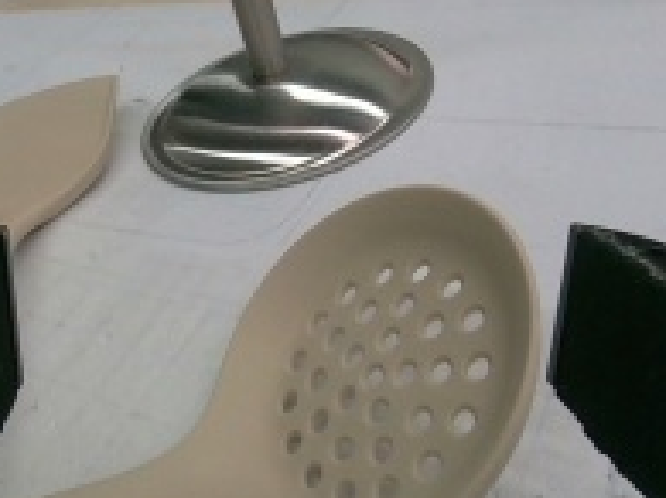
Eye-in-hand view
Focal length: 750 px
Which object, point (455, 243) or point (158, 247), has more distance to the camera?
[A] point (158, 247)
[B] point (455, 243)
A
Estimate how far from the lens the skimmer bowl at (397, 359) is.
[A] 19.1 cm
[B] 9.6 cm
[C] 37.9 cm
A
Please give distance of the skimmer bowl at (397, 359) from point (353, 233).
[A] 4.0 cm
[B] 1.8 cm
A
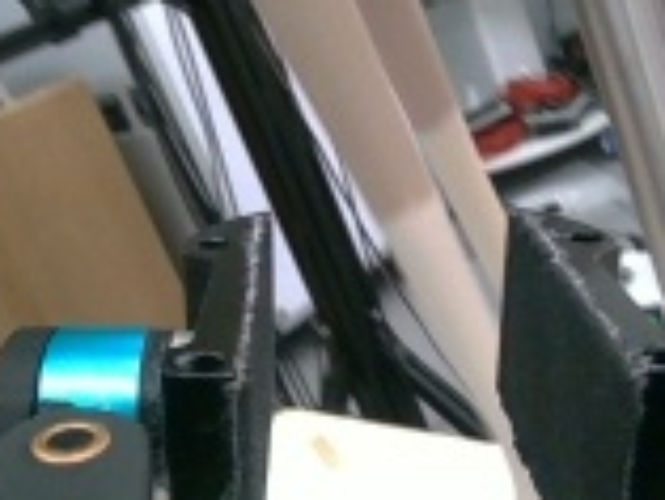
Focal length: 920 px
Which object, point (527, 44) or point (91, 137), has more distance to the camera?
[A] point (527, 44)
[B] point (91, 137)
A
Estimate how far from the lens point (40, 137) is.
[A] 49.5 cm
[B] 99.5 cm
[C] 24.6 cm
[D] 200.0 cm
D
Please give distance of point (527, 44) from point (91, 137).
[A] 111.4 cm
[B] 232.6 cm
[C] 160.9 cm
C
